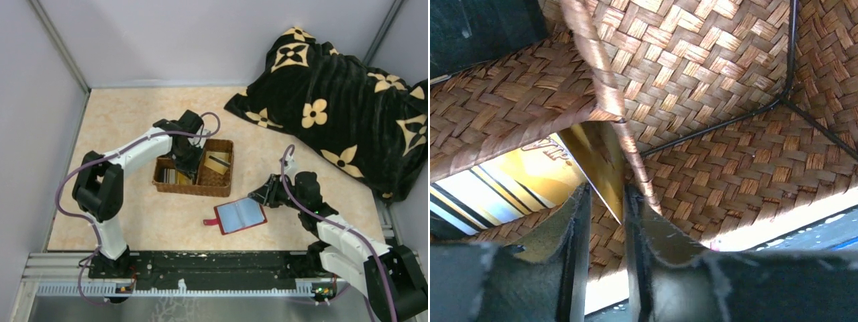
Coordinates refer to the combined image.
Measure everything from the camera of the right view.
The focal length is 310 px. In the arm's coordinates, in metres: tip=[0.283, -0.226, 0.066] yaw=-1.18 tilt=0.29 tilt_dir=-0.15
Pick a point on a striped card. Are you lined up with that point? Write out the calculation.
Striped card: pixel (492, 186)
Spot straight below the gripper: (594, 133)
Gap right in the image ≈ -0.069 m
Gap up in the image ≈ -0.036 m
Image right, in the arm's axes = (cos(yaw), sin(yaw)) = (cos(-1.18), sin(-1.18)) = (0.381, -0.925)
Image up, in the arm's axes = (-sin(yaw), cos(yaw)) = (0.925, 0.381)
Move = gap right · image right + gap up · image up = -0.069 · (0.381, -0.925) + (-0.036) · (0.925, 0.381) = (-0.060, 0.050) m
Target = tip + move = (0.283, -0.226) + (-0.060, 0.050) = (0.223, -0.176) m
Length of the move = √((-0.060)² + 0.050²) = 0.078 m
Lined up (within 0.02 m)? 0.078 ≥ 0.02, so no
